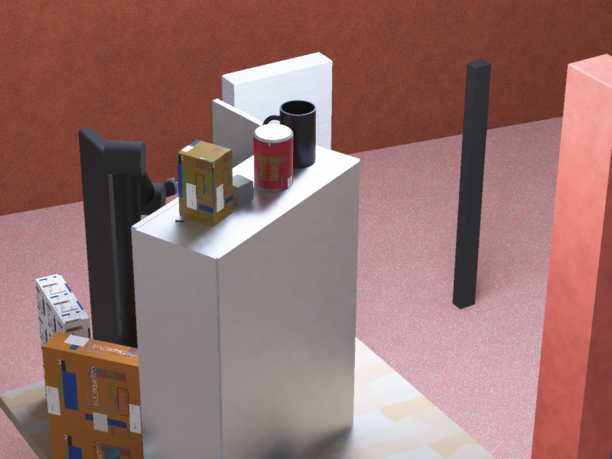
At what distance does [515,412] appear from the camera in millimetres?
4941

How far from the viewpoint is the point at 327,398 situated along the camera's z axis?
10.774 feet

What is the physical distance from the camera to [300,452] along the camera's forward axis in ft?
10.669

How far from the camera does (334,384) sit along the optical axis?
329.4 cm

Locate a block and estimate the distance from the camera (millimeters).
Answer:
(242, 190), 2937 millimeters

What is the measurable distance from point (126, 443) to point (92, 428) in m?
0.075

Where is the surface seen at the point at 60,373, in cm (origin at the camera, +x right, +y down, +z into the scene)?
(-48.7, 28.5, 317.5)

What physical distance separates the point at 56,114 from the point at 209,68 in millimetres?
605

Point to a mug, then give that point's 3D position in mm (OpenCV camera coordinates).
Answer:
(301, 128), at (-9, -191, 3040)

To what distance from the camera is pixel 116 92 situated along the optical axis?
595.3 centimetres

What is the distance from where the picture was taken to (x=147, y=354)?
2992mm

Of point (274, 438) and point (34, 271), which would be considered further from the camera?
point (34, 271)

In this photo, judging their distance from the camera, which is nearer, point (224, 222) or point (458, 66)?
point (224, 222)

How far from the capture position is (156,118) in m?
6.065

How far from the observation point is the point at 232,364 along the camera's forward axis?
2927mm

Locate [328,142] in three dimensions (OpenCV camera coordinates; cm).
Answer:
(6.6, -25.4, 469.5)

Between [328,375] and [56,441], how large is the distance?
568mm

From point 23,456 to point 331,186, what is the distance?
2049 millimetres

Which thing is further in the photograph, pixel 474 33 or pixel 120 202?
pixel 474 33
